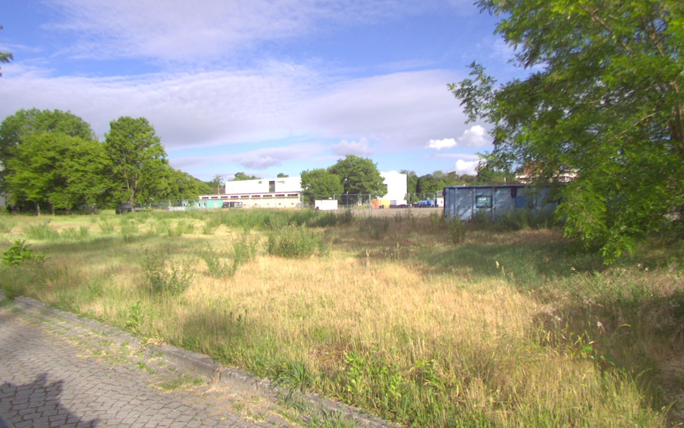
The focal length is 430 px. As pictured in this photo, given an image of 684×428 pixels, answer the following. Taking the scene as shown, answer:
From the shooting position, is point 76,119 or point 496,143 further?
point 76,119

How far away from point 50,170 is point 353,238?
186 feet

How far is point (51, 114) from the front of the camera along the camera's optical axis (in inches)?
3019

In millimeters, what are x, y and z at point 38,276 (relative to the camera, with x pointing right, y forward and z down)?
(-5922, 8432, 1191)

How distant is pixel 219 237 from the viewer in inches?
728

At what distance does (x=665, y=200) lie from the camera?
631 centimetres

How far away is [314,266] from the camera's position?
382 inches

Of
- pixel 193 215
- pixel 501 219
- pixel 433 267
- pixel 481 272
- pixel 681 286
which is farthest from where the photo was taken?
pixel 193 215

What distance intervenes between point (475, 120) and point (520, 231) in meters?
6.63

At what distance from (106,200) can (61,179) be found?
6.59 m

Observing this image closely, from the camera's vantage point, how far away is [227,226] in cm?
2434

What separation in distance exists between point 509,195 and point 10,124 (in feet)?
271

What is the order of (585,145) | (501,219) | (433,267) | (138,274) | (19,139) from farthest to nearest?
(19,139) → (501,219) → (138,274) → (433,267) → (585,145)

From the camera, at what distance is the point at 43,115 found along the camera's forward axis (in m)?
75.5

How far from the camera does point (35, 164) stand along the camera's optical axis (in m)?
55.1

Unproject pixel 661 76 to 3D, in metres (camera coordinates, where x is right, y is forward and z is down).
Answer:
(4.02, 5.49, -1.68)

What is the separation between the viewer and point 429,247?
1187cm

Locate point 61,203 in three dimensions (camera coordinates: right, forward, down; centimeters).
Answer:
(-3702, 5682, -129)

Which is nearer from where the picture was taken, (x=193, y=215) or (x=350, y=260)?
(x=350, y=260)

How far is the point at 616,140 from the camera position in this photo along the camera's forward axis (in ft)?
22.9

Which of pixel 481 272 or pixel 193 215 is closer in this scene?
pixel 481 272

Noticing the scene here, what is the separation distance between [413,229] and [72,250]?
469 inches

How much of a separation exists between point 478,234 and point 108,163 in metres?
43.5
